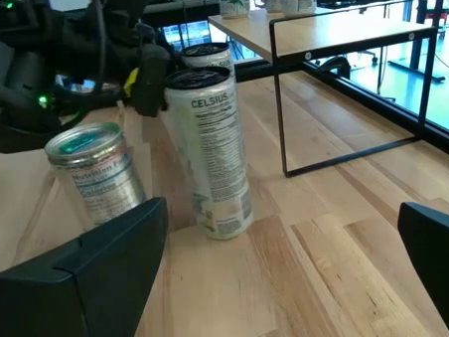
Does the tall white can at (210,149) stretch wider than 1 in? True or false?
true
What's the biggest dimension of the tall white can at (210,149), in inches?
That's around 6.3 in.
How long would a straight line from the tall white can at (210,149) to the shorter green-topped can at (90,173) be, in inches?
Around 3.5 in, point to point.
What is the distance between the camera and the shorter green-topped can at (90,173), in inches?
It's about 8.7 in away.
